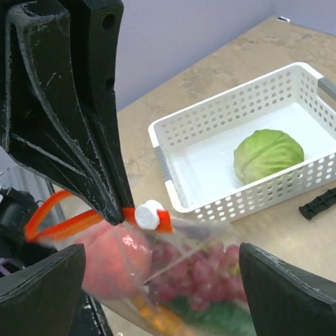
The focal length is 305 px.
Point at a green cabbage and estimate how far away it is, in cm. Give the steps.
Position in the image: (268, 154)
Edge pixels: (233, 165), (294, 139)
Size in the image = sqrt((294 - 233)**2 + (165 - 139)**2) = 66 px
Real size ~ 9.3 cm
Depth = focal length * real size / size in the image = 305 * 9.3 / 66 = 43.0 cm
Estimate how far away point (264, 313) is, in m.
0.10
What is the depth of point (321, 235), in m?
0.41
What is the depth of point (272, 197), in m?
0.44
